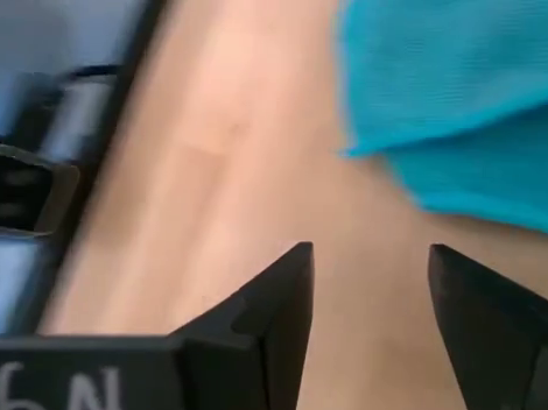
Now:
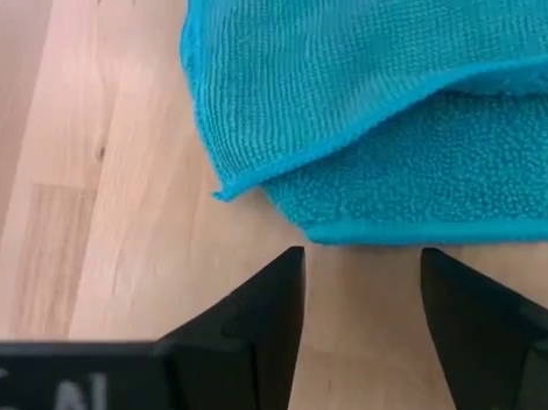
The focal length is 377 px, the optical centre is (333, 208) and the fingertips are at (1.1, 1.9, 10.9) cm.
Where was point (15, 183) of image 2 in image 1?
[172, 144]
